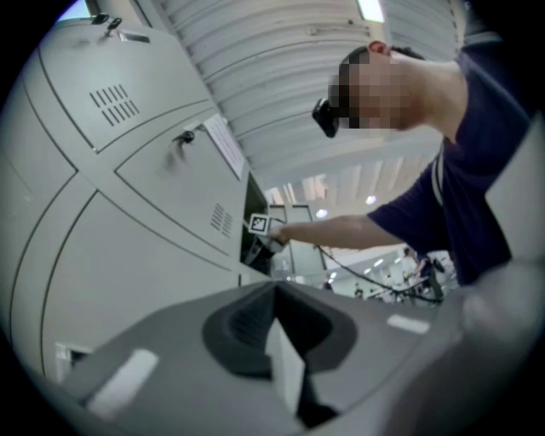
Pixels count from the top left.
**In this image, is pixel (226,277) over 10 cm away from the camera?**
yes

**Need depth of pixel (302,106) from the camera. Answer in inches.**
45.3 in

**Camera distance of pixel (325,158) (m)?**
1.430 m

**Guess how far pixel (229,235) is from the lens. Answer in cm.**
29.8 cm

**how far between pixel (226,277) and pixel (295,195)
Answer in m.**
4.803 m

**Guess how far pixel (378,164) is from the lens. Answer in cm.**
362.8 cm

